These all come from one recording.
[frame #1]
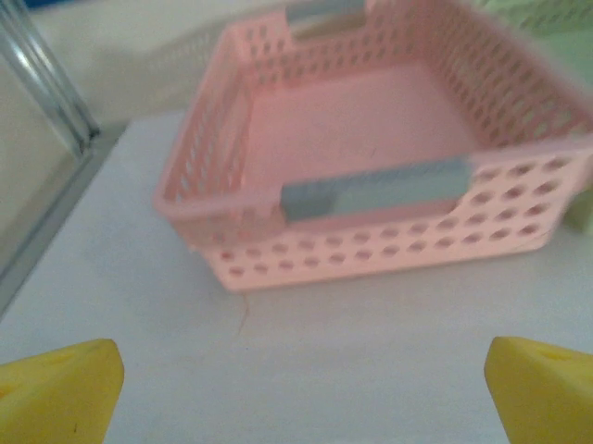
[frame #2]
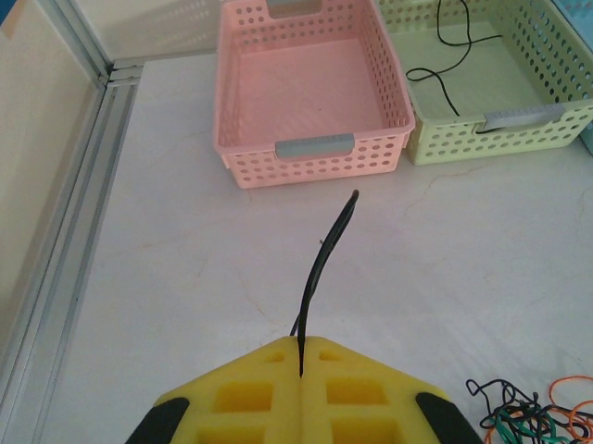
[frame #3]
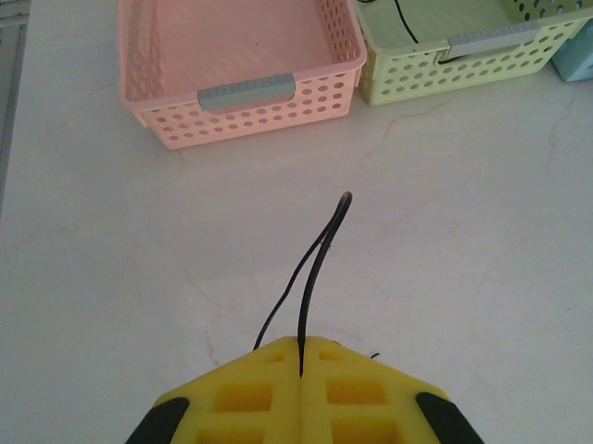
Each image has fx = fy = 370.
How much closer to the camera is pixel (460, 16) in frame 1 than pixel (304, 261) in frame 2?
0.108 metres
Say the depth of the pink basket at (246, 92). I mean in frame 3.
About 0.294 metres
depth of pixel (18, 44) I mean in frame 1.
About 0.411 metres
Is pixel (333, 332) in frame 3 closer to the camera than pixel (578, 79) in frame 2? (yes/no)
Yes
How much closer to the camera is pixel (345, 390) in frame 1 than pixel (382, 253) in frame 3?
0.149 metres
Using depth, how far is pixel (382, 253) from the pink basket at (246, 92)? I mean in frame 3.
About 0.180 metres
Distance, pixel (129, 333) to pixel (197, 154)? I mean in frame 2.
About 0.238 metres
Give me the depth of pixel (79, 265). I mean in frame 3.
About 0.333 metres
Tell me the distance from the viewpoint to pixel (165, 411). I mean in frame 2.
About 0.060 metres
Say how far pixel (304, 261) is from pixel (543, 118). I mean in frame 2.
About 0.285 metres
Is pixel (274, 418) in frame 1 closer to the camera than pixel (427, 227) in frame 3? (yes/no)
Yes
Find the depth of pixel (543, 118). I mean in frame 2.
About 0.366 metres
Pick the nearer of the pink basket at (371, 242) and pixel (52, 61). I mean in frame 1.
The pink basket at (371, 242)
